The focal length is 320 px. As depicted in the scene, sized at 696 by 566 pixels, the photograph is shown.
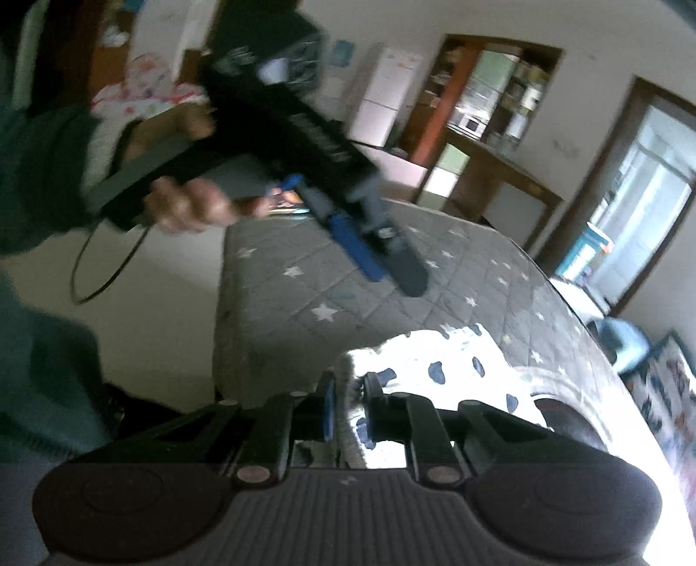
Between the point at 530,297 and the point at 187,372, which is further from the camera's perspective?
the point at 187,372

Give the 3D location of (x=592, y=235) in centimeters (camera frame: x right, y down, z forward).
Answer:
(249.0, -70.2, 256.6)

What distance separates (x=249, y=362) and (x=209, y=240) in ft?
4.59

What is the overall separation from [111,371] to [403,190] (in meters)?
2.94

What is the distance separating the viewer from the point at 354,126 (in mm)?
3718

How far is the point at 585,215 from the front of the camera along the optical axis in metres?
2.00

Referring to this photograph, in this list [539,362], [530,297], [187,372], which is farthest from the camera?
[187,372]

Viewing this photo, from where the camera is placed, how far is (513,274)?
62.8 cm

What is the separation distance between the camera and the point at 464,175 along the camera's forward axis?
2.97 metres

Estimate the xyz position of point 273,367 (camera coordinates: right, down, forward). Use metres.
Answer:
(-0.063, 0.054, 0.266)

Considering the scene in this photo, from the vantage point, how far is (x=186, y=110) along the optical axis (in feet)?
0.53

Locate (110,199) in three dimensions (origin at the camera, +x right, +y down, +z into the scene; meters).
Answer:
(-0.160, -0.070, 0.167)

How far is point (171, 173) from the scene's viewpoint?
0.17m

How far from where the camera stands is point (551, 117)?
6.819 ft

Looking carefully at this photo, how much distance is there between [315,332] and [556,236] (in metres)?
2.56

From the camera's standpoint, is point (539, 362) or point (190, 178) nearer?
point (190, 178)

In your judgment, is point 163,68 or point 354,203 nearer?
point 354,203

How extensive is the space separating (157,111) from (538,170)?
10.238ft

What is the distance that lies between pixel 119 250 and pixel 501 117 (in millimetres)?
3576

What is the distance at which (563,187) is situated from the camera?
2040 millimetres

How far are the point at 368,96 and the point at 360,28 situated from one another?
41.50 inches

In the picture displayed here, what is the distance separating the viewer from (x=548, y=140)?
6.980 feet

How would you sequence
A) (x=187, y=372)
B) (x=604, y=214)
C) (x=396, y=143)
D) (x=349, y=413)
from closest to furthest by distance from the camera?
(x=349, y=413) < (x=187, y=372) < (x=604, y=214) < (x=396, y=143)
